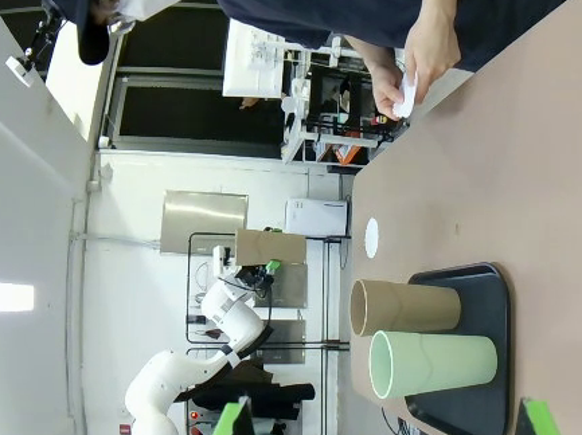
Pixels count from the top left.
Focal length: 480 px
1. Suppose the mint cup at (407, 363) gets nudged to the right in the picture; would it end up more centred?
No
2. If a crop mistakenly cut the tan cup at (381, 305) out of the photo, which half was kept, right or left?
Left
3. Suppose the tan cup at (381, 305) moved straight down the image without any sideways drift. Would it end up in the right half of the frame?
Yes
